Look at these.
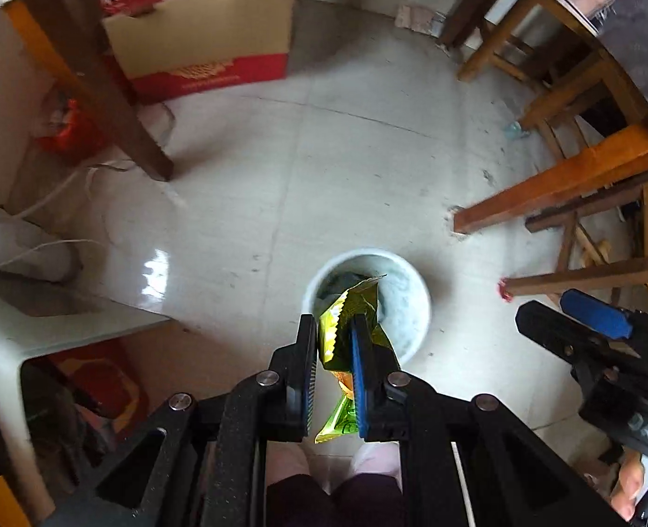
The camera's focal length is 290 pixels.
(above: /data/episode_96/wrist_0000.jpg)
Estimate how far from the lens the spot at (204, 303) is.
50.4 centimeters
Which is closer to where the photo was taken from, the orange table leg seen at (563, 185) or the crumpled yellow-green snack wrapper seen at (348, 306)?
The crumpled yellow-green snack wrapper
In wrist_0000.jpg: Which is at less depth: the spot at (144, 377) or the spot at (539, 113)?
The spot at (144, 377)
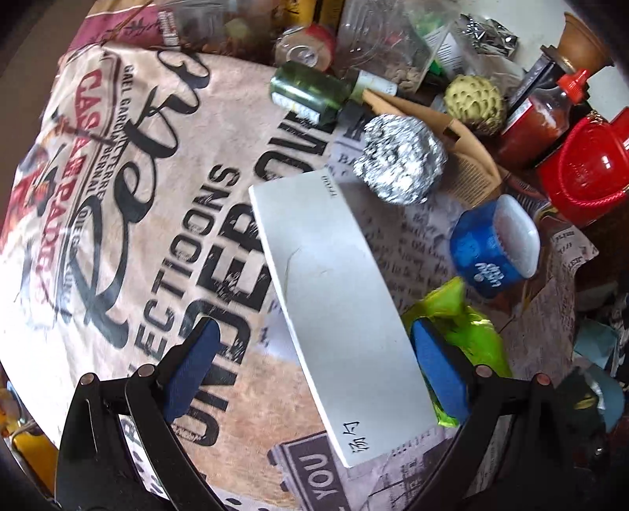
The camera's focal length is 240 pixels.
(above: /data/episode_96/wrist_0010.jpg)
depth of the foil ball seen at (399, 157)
11.7 centimeters
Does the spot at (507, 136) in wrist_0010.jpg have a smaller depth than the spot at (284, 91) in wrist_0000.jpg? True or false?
True
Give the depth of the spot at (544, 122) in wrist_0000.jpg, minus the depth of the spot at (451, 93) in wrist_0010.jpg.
39.5 centimeters
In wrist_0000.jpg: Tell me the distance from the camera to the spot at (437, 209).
60.2 centimeters
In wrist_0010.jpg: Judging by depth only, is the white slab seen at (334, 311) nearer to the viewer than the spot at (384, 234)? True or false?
True
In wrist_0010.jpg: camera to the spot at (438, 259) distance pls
14.9 centimeters
